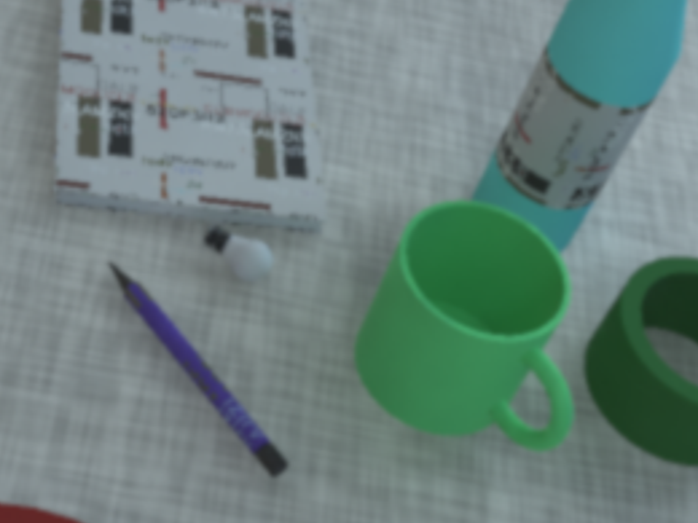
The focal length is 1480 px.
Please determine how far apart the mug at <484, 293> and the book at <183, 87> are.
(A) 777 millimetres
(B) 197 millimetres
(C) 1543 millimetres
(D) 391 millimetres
B
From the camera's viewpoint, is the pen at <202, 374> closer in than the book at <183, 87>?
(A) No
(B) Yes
B
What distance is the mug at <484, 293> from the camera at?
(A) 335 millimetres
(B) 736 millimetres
B
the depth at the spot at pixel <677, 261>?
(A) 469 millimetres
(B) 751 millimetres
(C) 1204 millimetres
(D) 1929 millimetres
B
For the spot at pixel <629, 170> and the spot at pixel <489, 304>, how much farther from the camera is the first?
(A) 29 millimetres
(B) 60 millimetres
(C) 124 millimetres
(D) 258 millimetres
C
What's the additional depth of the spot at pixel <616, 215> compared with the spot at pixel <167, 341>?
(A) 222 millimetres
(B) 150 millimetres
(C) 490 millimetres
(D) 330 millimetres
B
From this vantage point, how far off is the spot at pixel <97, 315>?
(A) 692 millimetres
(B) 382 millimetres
A
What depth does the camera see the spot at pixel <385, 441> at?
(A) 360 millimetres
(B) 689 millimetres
B
